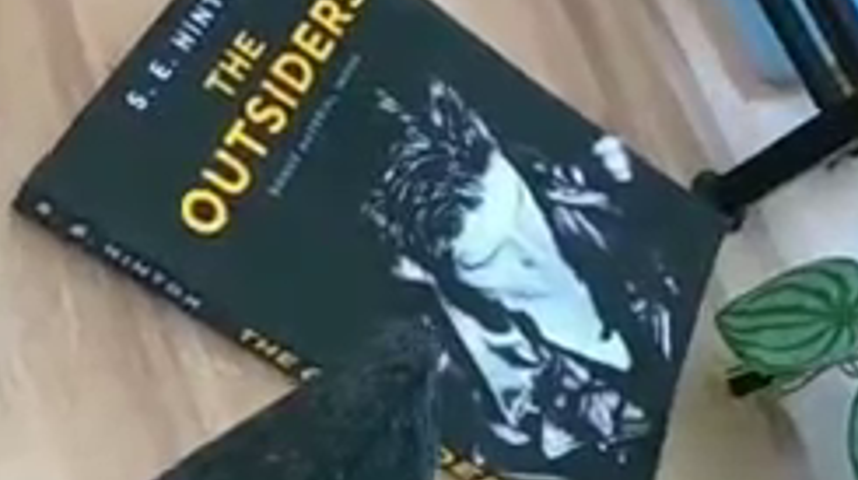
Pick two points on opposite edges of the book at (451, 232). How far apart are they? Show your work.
Real span ≈ 20.6 cm
Opposite edges: (141, 43), (677, 369)
Apparent span = √((677 - 141)² + (369 - 43)²) = 627 px
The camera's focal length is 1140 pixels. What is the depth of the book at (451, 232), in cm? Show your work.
Depth = focal length · real span / apparent span = 1140 · 20.6 / 627 = 37.5 cm
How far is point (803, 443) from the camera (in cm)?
45.1
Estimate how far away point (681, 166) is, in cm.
48.3
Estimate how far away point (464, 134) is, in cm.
38.7
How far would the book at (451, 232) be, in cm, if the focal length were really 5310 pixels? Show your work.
Depth = focal length · real span / apparent span = 5310 · 20.6 / 627 = 174.5 cm
